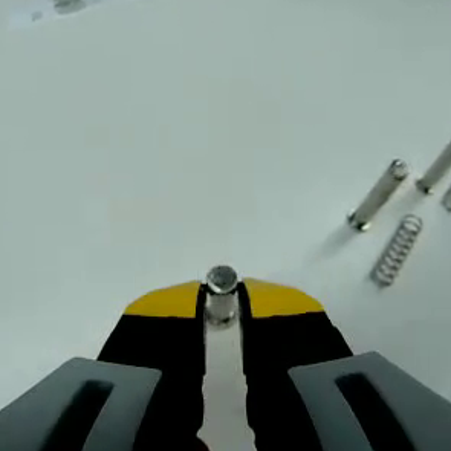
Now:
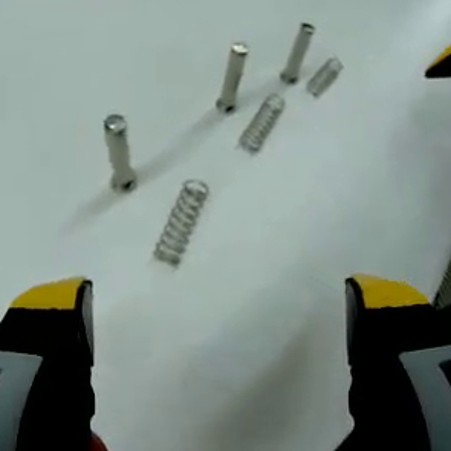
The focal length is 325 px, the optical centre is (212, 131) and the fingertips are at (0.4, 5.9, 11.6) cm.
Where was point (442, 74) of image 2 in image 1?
out of view
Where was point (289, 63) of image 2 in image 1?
[430, 171]
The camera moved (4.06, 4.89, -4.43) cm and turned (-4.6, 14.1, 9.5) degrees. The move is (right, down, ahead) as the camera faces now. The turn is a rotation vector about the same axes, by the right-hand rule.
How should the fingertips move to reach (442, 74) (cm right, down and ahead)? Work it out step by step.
Same point in image 1: out of view, so can't triangulate
Depth ≈ 23.8 cm
Right of the camera ≈ 20.9 cm
Down from the camera ≈ -5.2 cm
Offset = (right, down, depth) − fingertips = (20.9, -5.2, 23.8) − (0.4, 5.9, 11.6) = (20.5, -11.1, 12.2) cm
Is that point where the fingertips would close? no
